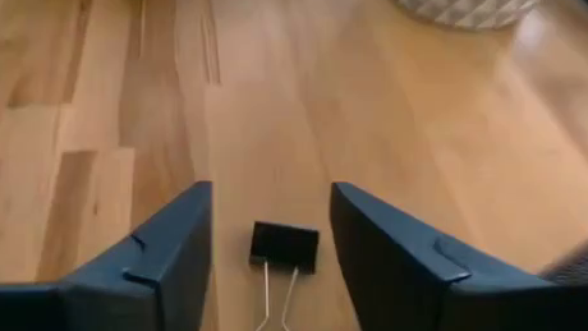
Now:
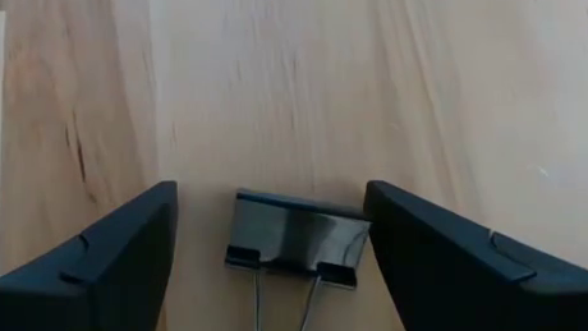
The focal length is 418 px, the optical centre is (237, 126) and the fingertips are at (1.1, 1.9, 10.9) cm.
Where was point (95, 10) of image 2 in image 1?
[180, 148]
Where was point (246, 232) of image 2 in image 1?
[261, 242]
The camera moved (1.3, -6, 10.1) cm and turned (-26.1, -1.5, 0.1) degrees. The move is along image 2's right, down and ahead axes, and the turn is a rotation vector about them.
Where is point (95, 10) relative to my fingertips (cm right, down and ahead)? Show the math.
Same point in image 1: (180, 148)
Lens distortion: small
With the camera's turn undone = (180, 148) rotated by (26.1, 1.5, -0.1) degrees = (187, -52)
Shift in x = 187 − 95 = 92 px
Pixels from centre = 187 − 237 = -50 px
Depth = (focal length × move right − pixels from centre × move ahead) / shift = (418 × 1.3 − (-50) × 10.1) / 92 = (543.4 − (-505)) / 92 = 1048.4 / 92 = 11.4 cm
Right of the camera = (x − centre x) × depth / focal length = (95 − 237) × 11.4 / 418 = -3.9 cm
Down from the camera = (y − centre y) × depth / focal length = (10 − 126) × 11.4 / 418 = -3.2 cm
From the fingertips = (right, down, depth) − fingertips = (-3.9, -3.2, 11.4) − (1.1, 1.9, 10.9) = (-5.0, -5.1, 0.5) cm
Between the fingers? no
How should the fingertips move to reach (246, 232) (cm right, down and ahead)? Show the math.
Same point in image 1: (261, 242)
Lens distortion: small
With the camera's turn undone = (261, 242) rotated by (26.1, 1.5, -0.1) degrees = (272, 48)
Shift in y = 48 − 232 = -184 px
Pixels from centre = 48 − 126 = -78 px
Depth = (focal length × move down − pixels from centre × move ahead) / shift = (418 × (-6) − (-78) × 10.1) / (-184) = (-2508 − (-787.8)) / (-184) = -1720.2 / (-184) = 9.3 cm
Right of the camera = (x − centre x) × depth / focal length = (246 − 237) × 9.3 / 418 = 0.2 cm
Down from the camera = (y − centre y) × depth / focal length = (232 − 126) × 9.3 / 418 = 2.4 cm
From the fingertips = (right, down, depth) − fingertips = (0.2, 2.4, 9.3) − (1.1, 1.9, 10.9) = (-0.9, 0.5, -1.6) cm
Between the fingers? yes
